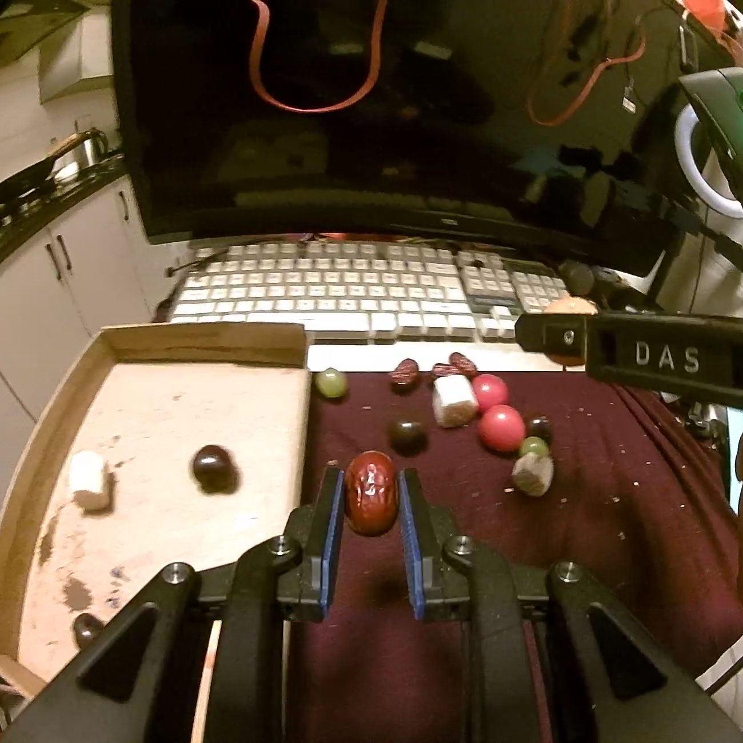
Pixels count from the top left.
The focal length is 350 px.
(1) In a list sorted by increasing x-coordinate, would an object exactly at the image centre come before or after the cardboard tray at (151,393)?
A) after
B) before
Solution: A)
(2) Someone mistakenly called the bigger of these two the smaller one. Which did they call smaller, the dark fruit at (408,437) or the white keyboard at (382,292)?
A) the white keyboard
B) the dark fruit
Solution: A)
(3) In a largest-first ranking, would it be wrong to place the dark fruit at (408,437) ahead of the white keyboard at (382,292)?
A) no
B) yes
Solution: B)
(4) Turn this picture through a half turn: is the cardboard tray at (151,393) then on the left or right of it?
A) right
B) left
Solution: A)
